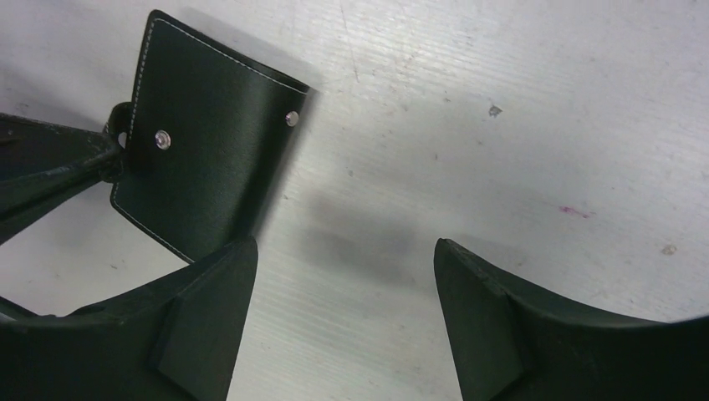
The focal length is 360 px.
Prompt: Before I pick it up, is the card holder near x=217, y=104 wider than 3 cm? True or false?
Response: true

